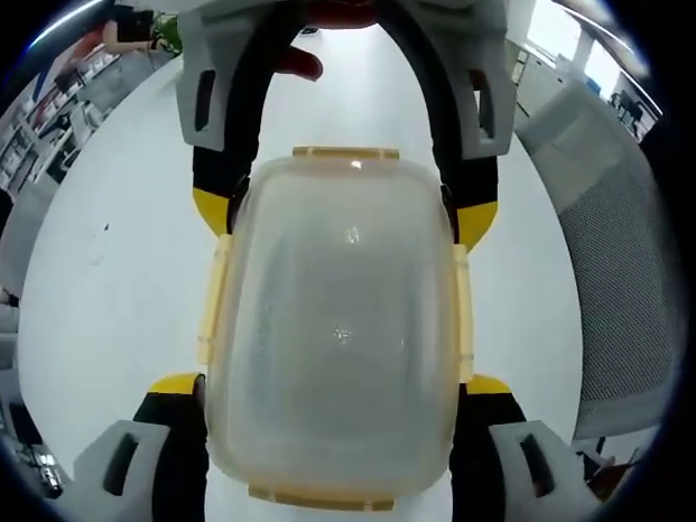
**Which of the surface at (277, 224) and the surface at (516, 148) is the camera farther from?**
The surface at (516, 148)

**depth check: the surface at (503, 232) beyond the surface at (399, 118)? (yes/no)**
No

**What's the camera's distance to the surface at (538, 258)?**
18.0 cm

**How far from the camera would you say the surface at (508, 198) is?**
20.7 cm

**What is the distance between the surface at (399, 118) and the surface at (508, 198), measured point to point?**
16.0 cm

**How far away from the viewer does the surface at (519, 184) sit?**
21.8 cm

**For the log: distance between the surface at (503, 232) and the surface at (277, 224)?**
19.9 cm

